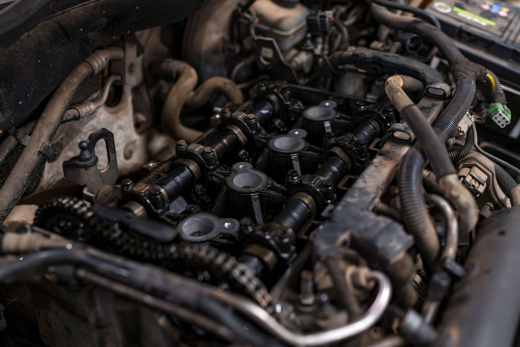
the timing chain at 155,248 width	0.02 metres
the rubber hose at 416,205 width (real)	0.03 metres
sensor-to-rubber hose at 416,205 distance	0.69 metres
